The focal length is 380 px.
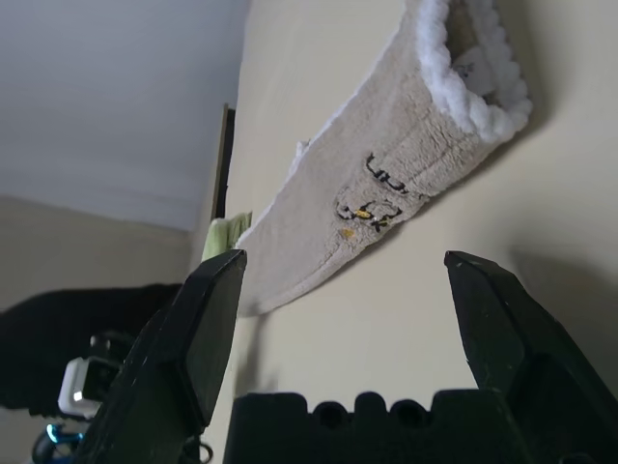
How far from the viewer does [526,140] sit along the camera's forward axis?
14.2cm

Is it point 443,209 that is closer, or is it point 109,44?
point 443,209

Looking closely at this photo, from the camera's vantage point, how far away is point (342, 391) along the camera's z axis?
24.5cm

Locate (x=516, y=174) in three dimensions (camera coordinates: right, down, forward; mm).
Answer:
(81, -22, 144)

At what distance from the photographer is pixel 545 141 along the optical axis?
0.135m

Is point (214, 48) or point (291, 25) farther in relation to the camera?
point (214, 48)

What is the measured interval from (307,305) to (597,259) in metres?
0.235

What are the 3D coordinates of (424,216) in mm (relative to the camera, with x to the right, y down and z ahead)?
(62, -8, 194)

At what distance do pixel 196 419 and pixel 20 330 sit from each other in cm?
106.1

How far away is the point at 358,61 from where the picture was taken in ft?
1.013

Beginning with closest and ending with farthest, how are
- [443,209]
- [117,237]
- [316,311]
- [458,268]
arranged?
[458,268], [443,209], [316,311], [117,237]

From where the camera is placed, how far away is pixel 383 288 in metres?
0.219

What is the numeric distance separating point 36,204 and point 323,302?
319.4 centimetres

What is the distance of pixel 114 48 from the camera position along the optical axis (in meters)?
1.731

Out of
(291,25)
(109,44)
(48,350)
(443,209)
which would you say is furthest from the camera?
(109,44)

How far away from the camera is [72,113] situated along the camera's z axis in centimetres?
206.6

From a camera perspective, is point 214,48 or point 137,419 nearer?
point 137,419

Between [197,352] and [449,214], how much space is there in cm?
13.4

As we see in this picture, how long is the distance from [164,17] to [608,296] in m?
1.895

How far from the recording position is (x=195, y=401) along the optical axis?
0.277ft

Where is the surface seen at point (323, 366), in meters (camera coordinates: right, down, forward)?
(0.014, 0.099, 0.277)

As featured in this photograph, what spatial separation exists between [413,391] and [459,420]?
13.0 cm

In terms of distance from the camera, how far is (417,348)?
0.598ft
